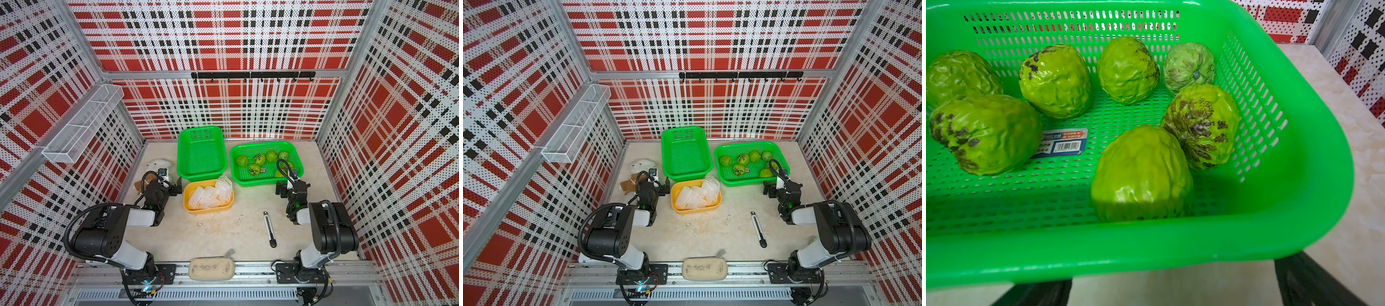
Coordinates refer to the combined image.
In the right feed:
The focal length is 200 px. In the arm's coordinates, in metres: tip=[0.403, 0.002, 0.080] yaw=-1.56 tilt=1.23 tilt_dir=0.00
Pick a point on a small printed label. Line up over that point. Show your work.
Small printed label: at (1063, 144)
Where the gripper would land: (1168, 285)
Error right in the picture ≈ -0.113 m
Error up in the picture ≈ 0.113 m
Picture right, in the arm's axes = (cos(yaw), sin(yaw)) = (cos(-1.56), sin(-1.56)) = (0.011, -1.000)
Picture up, in the arm's axes = (-sin(yaw), cos(yaw)) = (1.000, 0.011)
Move = error right × picture right + error up × picture up = -0.113 × (0.011, -1.000) + 0.113 × (1.000, 0.011) = (0.112, 0.114) m
Target = tip + move = (0.403, 0.002) + (0.112, 0.114) = (0.515, 0.116) m
Distance to move = √(0.112² + 0.114²) = 0.160 m
Lined up before the move (within 0.02 m)? 0.160 ≥ 0.02, so no
